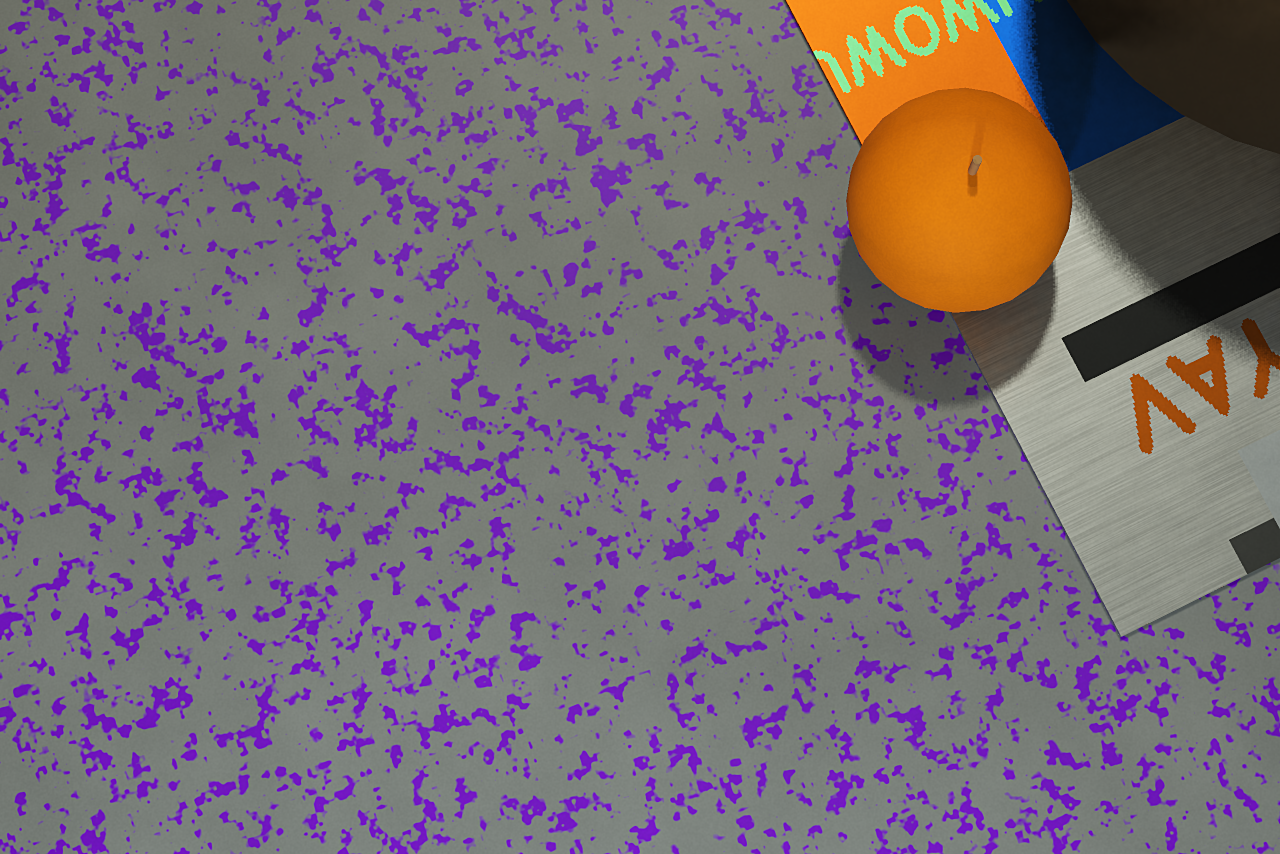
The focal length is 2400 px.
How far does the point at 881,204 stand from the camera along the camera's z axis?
2.139ft

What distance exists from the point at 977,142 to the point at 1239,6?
2.99 inches

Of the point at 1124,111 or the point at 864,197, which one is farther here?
the point at 1124,111

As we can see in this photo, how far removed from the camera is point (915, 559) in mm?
684

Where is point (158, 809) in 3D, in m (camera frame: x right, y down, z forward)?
(-0.134, 0.107, 0.671)

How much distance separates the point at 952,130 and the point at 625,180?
10.6 centimetres

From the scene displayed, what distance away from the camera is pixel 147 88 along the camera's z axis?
27.98 inches

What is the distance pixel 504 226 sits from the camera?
70.2cm

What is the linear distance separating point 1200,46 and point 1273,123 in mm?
40

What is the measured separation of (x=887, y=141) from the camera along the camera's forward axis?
2.150 feet

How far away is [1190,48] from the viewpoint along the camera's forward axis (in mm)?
663

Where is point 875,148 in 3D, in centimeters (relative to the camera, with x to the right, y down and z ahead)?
(6.4, -7.6, 65.8)

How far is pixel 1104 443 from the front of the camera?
2.257 ft

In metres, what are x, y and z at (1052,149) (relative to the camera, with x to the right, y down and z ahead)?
(0.112, -0.076, 0.656)

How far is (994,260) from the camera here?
64.8 cm

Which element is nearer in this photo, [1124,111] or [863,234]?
[863,234]

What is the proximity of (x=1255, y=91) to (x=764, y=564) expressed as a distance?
0.19 meters

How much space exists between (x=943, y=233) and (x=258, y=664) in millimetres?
226

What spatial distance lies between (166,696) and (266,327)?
0.359ft

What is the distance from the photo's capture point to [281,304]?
69.8cm
